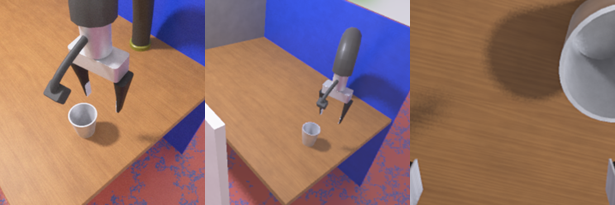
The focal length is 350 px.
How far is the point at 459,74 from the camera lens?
13.22 inches

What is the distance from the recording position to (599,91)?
27.2 cm

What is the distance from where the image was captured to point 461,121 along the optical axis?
359 mm

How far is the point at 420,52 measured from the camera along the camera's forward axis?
0.33 m

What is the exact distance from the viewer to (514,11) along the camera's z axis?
0.31 metres

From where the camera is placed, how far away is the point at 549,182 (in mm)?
387

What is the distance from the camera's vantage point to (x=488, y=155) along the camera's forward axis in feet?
1.23
